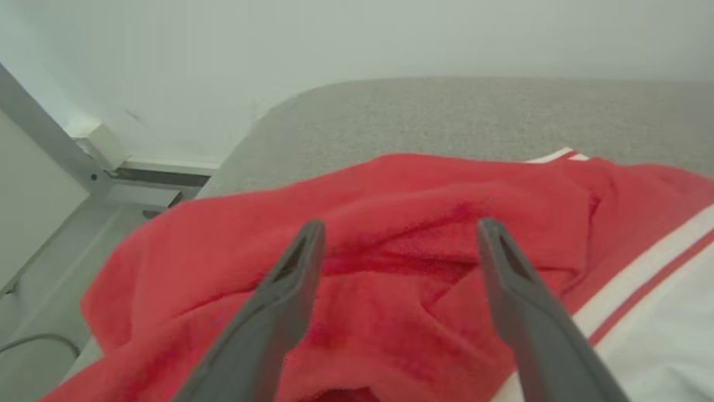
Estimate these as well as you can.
Question: Say whether the surface at (55, 361) is located less than 51 centimetres from the camera that shot this.
Answer: No

Question: Say whether the surface at (124, 269) is located less than 9.9 centimetres from the camera that shot this.
Answer: No

Question: Say whether the garment near (429, 189) is located less than 30 centimetres from the camera that shot this.
Answer: Yes

Question: Say whether the surface at (625, 257) is located less than 20 centimetres from the camera that shot this.
Answer: Yes

Question: Say whether the surface at (144, 336) is located less than 7 centimetres from the camera that shot this.
Answer: No

Question: Say whether the surface at (695, 135) is located less than 49 centimetres from the camera that shot this.
Answer: Yes

Question: Depth reading at the surface at (264, 316)?
Answer: 7.5 centimetres

